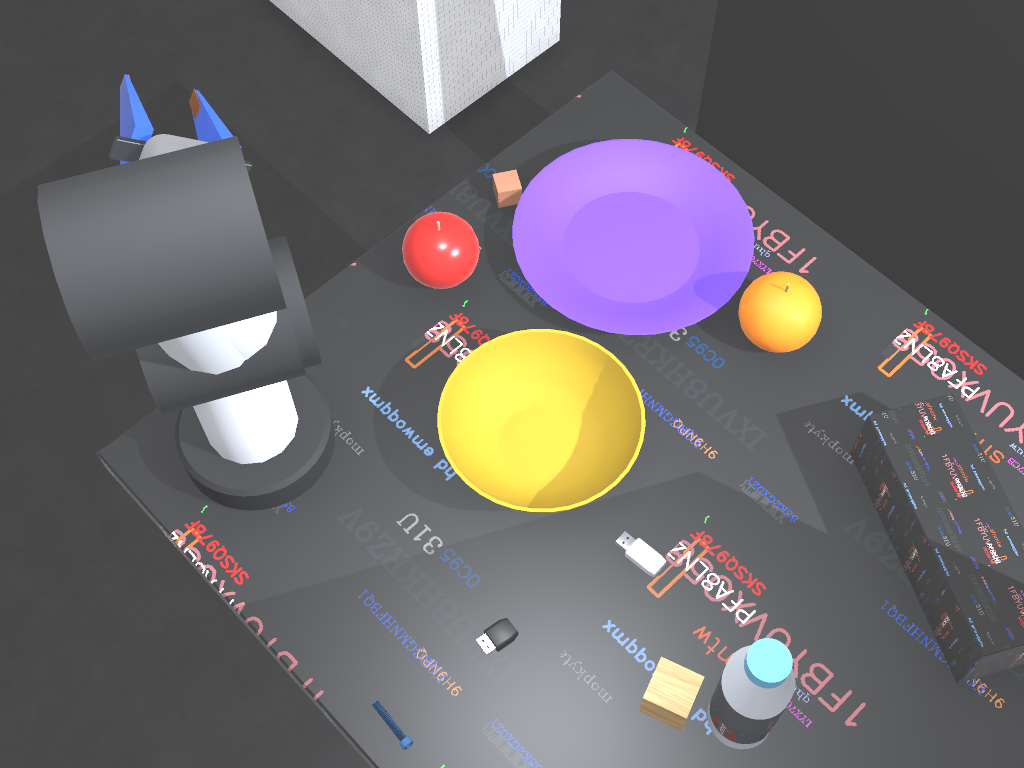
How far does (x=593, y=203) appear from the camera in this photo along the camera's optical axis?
1.203 m

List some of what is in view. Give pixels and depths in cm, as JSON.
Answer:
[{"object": "block", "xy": [671, 693], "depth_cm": 94.5}, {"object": "box", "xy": [949, 530], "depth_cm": 97.2}]

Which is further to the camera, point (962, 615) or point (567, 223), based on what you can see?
point (567, 223)

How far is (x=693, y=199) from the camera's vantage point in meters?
1.198

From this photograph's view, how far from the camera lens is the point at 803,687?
38.63 inches

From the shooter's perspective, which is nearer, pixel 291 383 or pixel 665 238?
pixel 291 383

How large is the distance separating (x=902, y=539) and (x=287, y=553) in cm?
48.3

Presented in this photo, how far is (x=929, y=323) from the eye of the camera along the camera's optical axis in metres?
1.140

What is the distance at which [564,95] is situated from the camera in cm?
216.2

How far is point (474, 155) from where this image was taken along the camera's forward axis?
210.1cm

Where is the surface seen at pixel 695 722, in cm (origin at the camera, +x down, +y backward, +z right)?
(25.1, -96.9, 13.6)

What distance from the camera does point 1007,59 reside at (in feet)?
3.740

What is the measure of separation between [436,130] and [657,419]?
1150 mm

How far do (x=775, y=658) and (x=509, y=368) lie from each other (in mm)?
354

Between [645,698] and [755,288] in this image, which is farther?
[755,288]

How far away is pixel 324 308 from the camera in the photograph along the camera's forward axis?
1153 millimetres

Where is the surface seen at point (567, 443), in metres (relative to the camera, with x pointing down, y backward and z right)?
(0.049, -1.080, 0.046)

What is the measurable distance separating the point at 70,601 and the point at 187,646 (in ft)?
0.573
